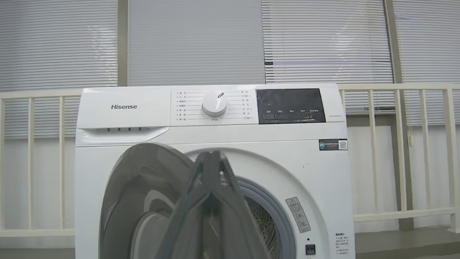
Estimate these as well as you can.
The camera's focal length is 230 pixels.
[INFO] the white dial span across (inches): 2
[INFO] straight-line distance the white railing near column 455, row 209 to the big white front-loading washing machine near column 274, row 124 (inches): 62
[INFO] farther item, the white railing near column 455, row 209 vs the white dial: white railing
